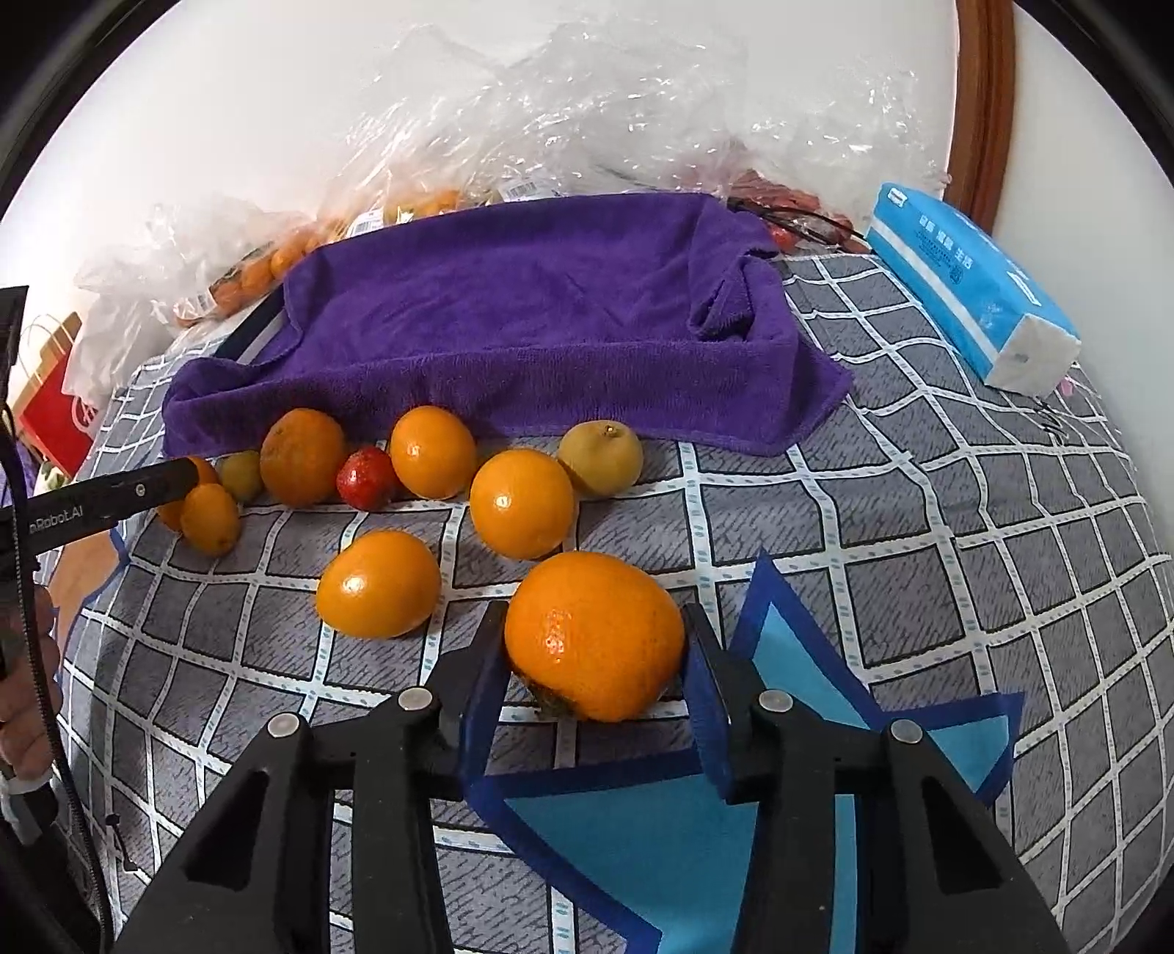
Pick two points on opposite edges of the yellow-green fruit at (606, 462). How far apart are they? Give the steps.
Physical size: about 2.6 cm
Edges: (582, 423), (625, 492)
Size in the image = sqrt((625 - 582)^2 + (492 - 423)^2) = 81 px
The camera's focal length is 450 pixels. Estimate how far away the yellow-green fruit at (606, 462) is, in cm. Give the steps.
Distance = focal length * physical size / size in the image = 450 * 2.6 / 81 = 14.4 cm
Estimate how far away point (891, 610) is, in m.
0.114
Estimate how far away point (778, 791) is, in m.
0.050
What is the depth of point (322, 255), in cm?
28.8
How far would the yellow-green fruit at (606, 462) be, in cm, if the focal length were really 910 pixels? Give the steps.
Distance = focal length * physical size / size in the image = 910 * 2.6 / 81 = 29.2 cm
